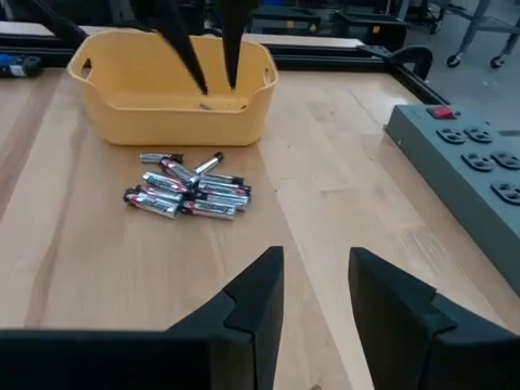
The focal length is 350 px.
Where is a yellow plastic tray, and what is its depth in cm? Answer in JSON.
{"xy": [139, 72], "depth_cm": 43.7}
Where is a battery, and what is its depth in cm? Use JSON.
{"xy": [146, 202], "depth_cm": 30.7}
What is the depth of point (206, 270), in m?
0.272
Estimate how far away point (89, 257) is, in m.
0.265
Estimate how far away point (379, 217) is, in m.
0.346
